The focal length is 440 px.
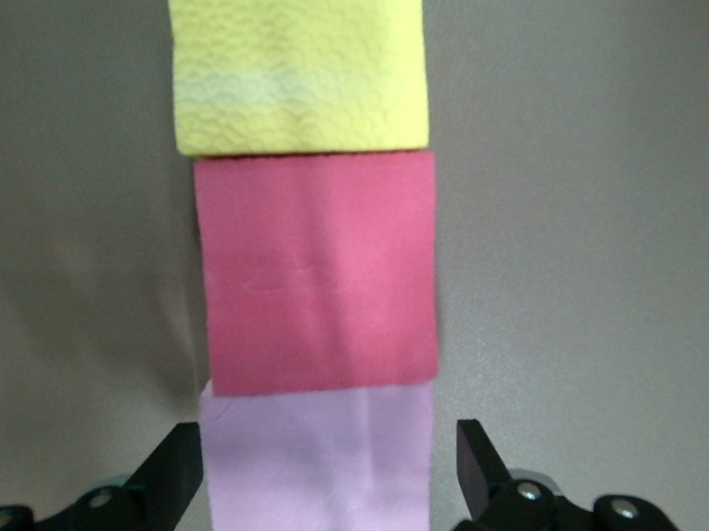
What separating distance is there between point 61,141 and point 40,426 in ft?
0.36

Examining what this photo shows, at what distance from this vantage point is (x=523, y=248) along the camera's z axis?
173 millimetres

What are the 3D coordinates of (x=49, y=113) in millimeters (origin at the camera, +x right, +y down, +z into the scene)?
(-109, -55, 155)

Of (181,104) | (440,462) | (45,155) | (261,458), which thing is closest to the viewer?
(181,104)

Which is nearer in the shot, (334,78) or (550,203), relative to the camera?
(334,78)

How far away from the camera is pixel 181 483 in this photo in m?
0.13

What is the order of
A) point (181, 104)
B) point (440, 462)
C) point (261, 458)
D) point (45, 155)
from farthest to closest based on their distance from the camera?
point (440, 462)
point (45, 155)
point (261, 458)
point (181, 104)

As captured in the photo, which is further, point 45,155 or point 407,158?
point 45,155

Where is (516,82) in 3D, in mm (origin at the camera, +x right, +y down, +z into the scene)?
(62, -70, 165)

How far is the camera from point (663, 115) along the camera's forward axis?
0.556 feet

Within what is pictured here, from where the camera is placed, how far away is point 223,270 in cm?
11.8

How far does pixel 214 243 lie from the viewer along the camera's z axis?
0.382ft

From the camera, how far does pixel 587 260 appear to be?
175 millimetres

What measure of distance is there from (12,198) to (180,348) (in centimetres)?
8.1

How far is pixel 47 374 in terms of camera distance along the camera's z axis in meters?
0.17

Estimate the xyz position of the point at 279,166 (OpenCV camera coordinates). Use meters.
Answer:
(-0.020, -0.026, 0.115)

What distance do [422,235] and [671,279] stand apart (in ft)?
0.42

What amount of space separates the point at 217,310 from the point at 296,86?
0.06m

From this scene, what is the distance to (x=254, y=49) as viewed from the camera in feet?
0.36

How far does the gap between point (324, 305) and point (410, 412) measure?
5.0 centimetres

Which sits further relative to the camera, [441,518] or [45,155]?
[441,518]

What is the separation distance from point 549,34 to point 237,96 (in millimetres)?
125

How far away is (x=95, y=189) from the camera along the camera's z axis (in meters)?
0.16
